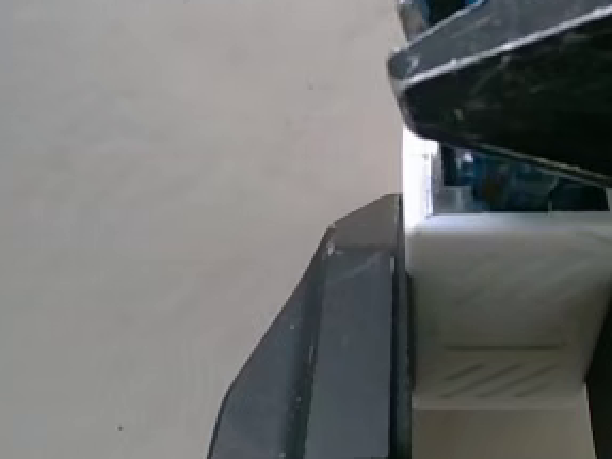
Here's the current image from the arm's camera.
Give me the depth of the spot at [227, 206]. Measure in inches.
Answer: ~4.2 inches
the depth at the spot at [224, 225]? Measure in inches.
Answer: ~4.2 inches
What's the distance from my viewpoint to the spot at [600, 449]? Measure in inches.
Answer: ~3.2 inches
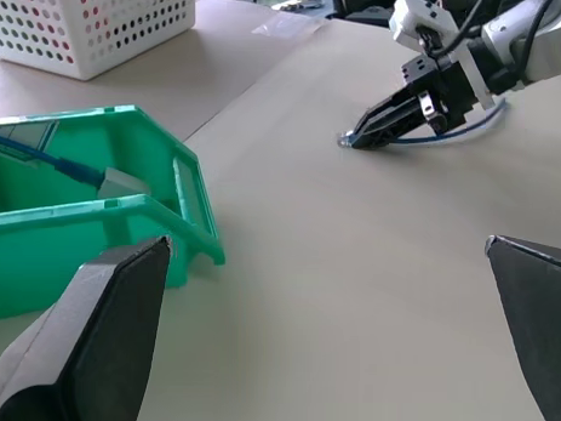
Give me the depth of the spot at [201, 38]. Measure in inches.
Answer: ~25.9 inches
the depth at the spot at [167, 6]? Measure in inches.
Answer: ~24.0 inches
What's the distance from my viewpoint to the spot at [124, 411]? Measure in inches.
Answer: ~3.0 inches
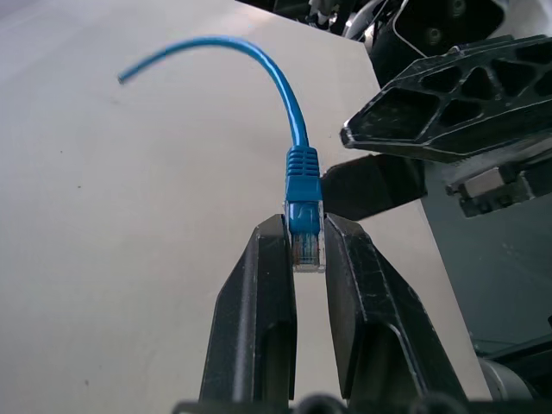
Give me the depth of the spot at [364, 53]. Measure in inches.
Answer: ~19.5 inches
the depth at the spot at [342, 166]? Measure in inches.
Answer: ~4.9 inches
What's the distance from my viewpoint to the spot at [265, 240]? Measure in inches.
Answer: ~3.1 inches
